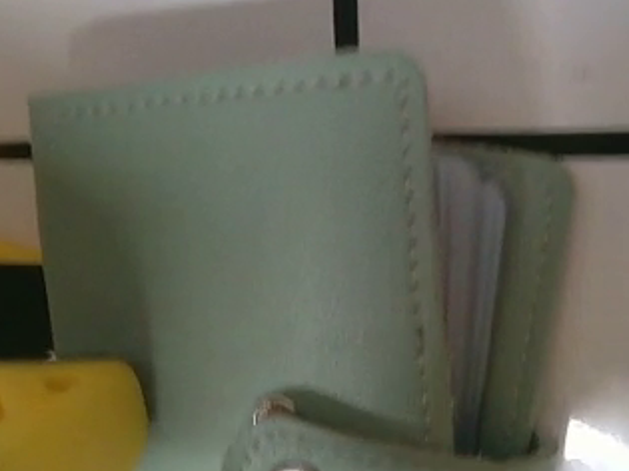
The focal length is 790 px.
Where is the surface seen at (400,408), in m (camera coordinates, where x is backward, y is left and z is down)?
(-0.108, -0.012, 0.024)

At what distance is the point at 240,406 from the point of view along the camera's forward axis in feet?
0.39

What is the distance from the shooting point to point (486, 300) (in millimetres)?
113

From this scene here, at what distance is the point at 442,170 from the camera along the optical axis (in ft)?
0.37

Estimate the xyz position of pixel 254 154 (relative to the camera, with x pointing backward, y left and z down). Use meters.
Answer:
(-0.111, 0.008, -0.011)

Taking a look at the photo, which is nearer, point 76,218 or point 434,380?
point 434,380

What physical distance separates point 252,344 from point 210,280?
0.45 inches

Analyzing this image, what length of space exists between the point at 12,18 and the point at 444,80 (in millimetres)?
81

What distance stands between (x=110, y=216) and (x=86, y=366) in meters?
0.02

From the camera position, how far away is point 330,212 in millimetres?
108

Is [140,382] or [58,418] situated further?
[140,382]

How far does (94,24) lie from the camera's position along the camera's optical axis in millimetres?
138

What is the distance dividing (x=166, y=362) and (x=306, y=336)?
26 millimetres

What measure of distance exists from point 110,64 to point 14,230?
0.04 m

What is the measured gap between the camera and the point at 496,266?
0.11 m

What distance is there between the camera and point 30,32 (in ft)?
0.47

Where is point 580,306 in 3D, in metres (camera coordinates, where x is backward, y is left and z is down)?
(-0.113, -0.038, 0.010)

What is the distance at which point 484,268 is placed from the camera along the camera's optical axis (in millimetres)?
112

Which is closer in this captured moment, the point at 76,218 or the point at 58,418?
the point at 58,418

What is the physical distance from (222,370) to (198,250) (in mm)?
19

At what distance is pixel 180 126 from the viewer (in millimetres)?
116
